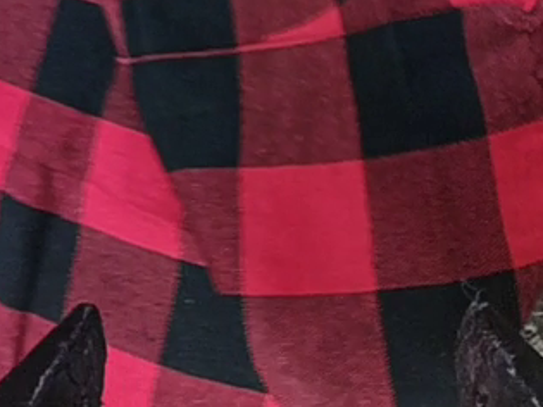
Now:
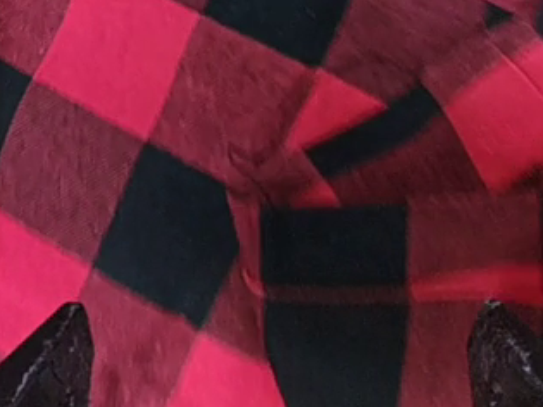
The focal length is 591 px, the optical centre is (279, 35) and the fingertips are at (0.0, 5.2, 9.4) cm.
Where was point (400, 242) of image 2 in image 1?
[225, 12]
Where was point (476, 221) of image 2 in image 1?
out of view
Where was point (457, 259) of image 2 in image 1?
[273, 17]
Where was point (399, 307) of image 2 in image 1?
[229, 58]
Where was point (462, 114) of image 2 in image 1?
out of view
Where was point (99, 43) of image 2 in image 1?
out of view
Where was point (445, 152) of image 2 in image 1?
out of view
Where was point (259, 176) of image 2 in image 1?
out of view
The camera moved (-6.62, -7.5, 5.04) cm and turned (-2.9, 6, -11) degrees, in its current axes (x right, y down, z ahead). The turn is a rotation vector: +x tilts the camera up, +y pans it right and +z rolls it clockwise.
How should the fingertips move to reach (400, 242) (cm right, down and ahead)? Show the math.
In image 1: (225, 12)
Lens distortion: large, but it mostly cancels out here
Without the rotation = (225, 12) rotated by (2.9, -6, 11) degrees = (170, -35)
Parallax in y = -35 - 242 = -277 px
Pixels from centre = -35 - 35 = -70 px
Depth = (focal length * move down - pixels from centre * move ahead) / parallax = (591 * (-7.5) - (-70) * 5.04) / (-277) = (-4432.5 - (-352.8)) / (-277) = -4079.7 / (-277) = 14.7 cm
Right of the camera ~ 3.2 cm
Down from the camera ~ 5.5 cm
Offset = (right, down, depth) - fingertips = (3.2, 5.5, 14.7) - (0.0, 5.2, 9.4) = (3.2, 0.3, 5.3) cm
If I closed now, would that point be between the fingertips? no
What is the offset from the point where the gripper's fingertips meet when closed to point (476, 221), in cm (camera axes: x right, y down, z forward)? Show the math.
In image 1: out of view, so can't triangulate
Estimated depth ~ 14.2 cm
Right of the camera ~ 5.1 cm
Down from the camera ~ 4.8 cm
Offset = (right, down, depth) - fingertips = (5.1, 4.8, 14.2) - (0.0, 5.2, 9.4) = (5.1, -0.4, 4.8) cm
If I closed now, would that point be between the fingertips? no
